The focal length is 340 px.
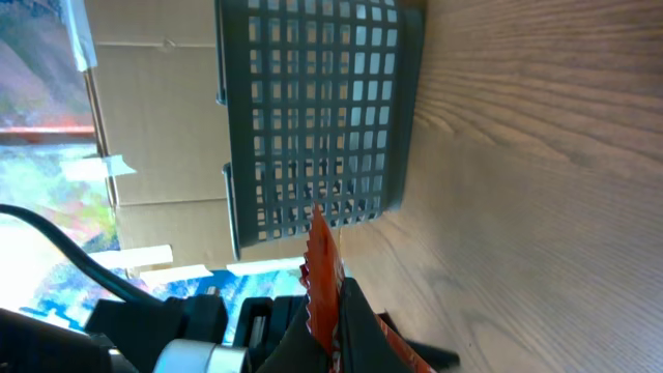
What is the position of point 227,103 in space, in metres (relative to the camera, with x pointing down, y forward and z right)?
(-0.100, 0.410, -0.124)

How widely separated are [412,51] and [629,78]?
0.943 ft

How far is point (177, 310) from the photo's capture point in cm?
10.6

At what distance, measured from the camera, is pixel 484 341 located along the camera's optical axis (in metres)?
0.380

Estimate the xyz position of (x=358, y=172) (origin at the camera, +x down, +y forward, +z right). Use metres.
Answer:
(-0.019, 0.517, 0.047)

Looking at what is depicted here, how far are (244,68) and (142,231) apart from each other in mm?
683

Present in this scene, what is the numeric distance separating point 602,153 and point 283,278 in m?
0.921

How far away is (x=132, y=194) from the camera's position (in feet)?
2.823

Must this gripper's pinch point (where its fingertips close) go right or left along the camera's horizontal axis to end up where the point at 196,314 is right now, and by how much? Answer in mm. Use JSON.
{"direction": "left", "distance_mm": 42}

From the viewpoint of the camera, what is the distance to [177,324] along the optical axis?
10.3cm

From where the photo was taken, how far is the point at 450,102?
41.8 cm

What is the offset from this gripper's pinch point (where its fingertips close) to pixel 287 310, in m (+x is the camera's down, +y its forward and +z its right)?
(0.027, 0.070, -0.020)

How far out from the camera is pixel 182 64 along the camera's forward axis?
2.633 ft

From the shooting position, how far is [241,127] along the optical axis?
16.91 inches

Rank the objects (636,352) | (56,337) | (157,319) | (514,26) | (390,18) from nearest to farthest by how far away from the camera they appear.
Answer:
(157,319) < (56,337) < (636,352) < (514,26) < (390,18)

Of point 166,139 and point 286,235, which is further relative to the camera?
point 166,139

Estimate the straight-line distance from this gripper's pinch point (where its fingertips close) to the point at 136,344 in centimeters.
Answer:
5.9

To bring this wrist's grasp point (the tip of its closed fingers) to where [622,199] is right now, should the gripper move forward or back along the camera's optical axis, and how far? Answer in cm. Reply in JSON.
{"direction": "forward", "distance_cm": 13.3}

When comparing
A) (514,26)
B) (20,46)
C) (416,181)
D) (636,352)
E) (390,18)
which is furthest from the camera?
(20,46)

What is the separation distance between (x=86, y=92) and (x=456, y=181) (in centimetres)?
84.5

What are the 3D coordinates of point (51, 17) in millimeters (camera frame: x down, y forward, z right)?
(-373, 740, -616)

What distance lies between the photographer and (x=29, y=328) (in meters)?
0.131

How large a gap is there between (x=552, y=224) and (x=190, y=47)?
0.814m

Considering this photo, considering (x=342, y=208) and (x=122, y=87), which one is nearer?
(x=342, y=208)

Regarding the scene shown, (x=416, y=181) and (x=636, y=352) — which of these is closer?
(x=636, y=352)

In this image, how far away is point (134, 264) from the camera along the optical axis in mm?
917

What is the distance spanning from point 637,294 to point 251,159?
39.9cm
